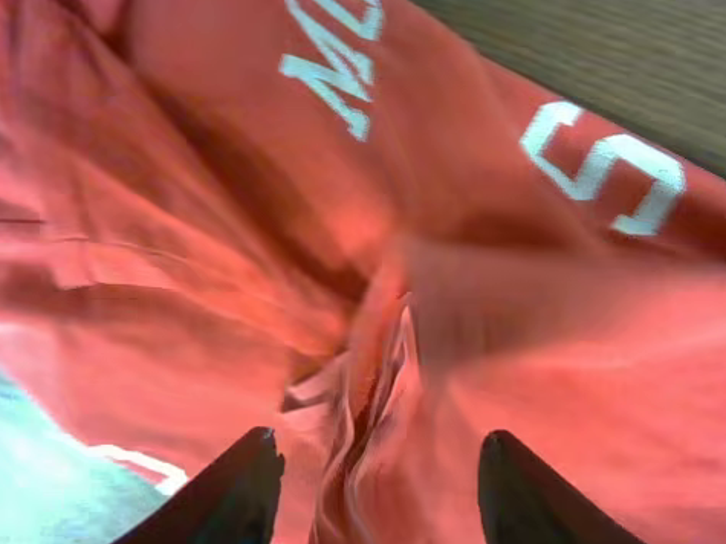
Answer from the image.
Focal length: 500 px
The surface at [719, 301] lies at roughly 5 in from the camera.
As the crow flies, the surface at [654, 184] to the surface at [532, 298] is 2 in.
The photo places the surface at [654, 184] at a depth of 6 in.
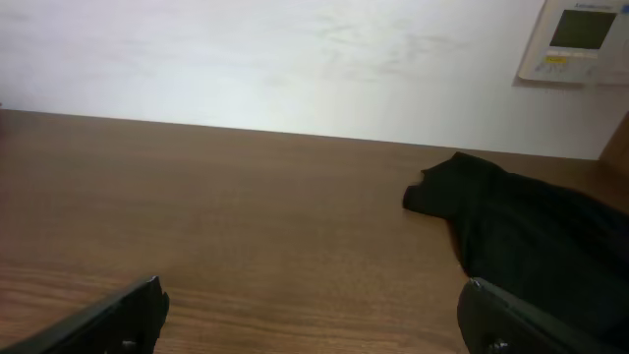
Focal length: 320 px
The surface at [200, 218] lies at roughly 15 in from the camera.
As the crow flies, the surface at [379, 95] to the surface at [537, 149] is 13 in.
The photo places the surface at [487, 199] at a depth of 17 in.
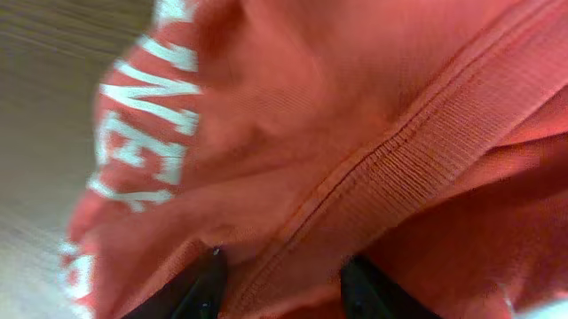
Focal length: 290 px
The surface at [355, 174] lies at roughly 4 in from the camera.
As the crow flies, the surface at [311, 123] to the surface at [60, 42] is 8 in.
The photo places the surface at [60, 42] at a depth of 8 in.
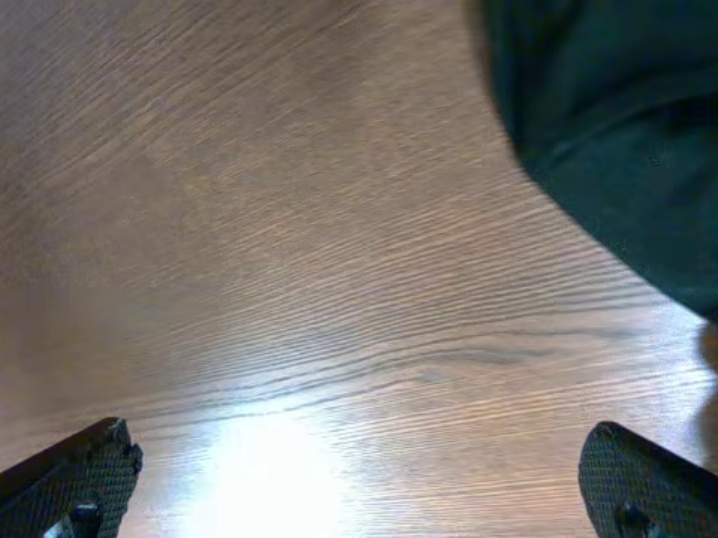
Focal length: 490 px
The surface at [142, 314] lies at roughly 12 in from the camera.
As the crow flies, the surface at [65, 416] to the surface at [551, 214] is 15 in.
The photo places the surface at [630, 332] at a depth of 8 in.
